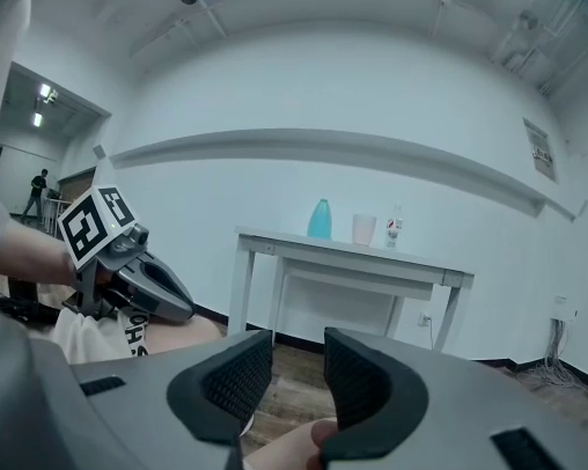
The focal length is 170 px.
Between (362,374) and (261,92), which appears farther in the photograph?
(261,92)

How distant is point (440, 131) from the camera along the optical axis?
861 millimetres

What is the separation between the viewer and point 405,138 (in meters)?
0.916

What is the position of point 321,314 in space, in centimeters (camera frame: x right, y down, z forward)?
(18.4, 53.8, 111.3)

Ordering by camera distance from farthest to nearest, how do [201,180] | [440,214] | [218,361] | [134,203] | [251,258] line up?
[134,203]
[201,180]
[440,214]
[251,258]
[218,361]

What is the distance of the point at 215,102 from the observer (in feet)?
4.253

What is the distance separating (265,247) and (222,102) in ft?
4.895

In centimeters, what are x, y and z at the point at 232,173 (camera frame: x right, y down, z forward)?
(-50.5, -50.8, 135.6)

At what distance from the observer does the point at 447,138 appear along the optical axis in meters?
0.848

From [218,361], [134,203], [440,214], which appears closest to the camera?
[218,361]

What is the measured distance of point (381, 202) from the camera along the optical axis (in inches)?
42.04

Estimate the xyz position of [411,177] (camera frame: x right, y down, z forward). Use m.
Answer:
(0.792, -0.396, 1.029)

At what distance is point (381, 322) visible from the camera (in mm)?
1010

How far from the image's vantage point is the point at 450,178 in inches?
37.69

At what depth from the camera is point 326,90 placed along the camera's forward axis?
3.484 ft

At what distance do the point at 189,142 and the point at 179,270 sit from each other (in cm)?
120.5

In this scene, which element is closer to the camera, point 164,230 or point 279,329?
point 279,329

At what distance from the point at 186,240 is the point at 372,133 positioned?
1660 millimetres

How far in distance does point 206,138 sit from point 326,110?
1.027 metres

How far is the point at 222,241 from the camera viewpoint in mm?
1332

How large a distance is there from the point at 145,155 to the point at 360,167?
2448mm

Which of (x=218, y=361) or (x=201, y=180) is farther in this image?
(x=201, y=180)

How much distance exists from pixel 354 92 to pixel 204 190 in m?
1.413
